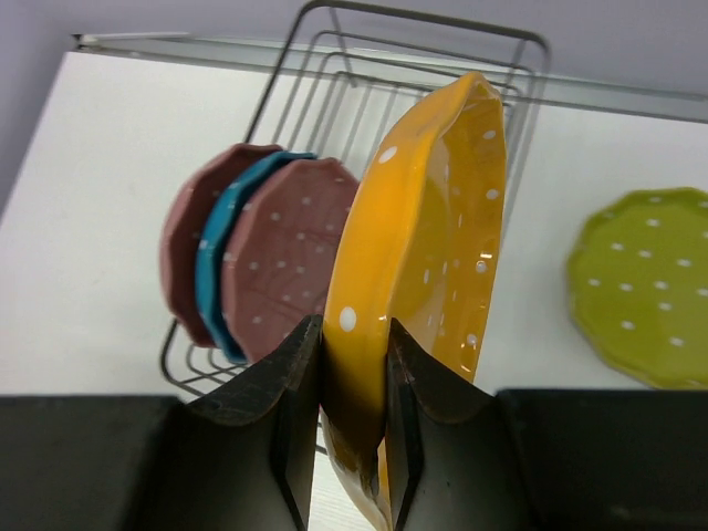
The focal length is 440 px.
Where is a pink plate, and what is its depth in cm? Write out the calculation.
Pixel: (281, 248)
Edge pixels: (251, 359), (308, 161)
Span in pixels = sqrt((308 - 251)**2 + (359 - 161)**2) = 206 px
Actual span ~ 16.7 cm
Depth = focal length * actual span / span in pixels = 440 * 16.7 / 206 = 35.7 cm
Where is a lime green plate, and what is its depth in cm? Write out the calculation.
Pixel: (637, 262)
Edge pixels: (637, 191), (637, 378)
Span in pixels = 378 - 191 = 187 px
Actual span ~ 18.2 cm
Depth = focal length * actual span / span in pixels = 440 * 18.2 / 187 = 42.8 cm
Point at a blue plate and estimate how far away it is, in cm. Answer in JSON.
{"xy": [227, 209], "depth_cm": 31.8}
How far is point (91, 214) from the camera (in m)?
0.580
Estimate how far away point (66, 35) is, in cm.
67.2
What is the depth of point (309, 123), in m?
0.539
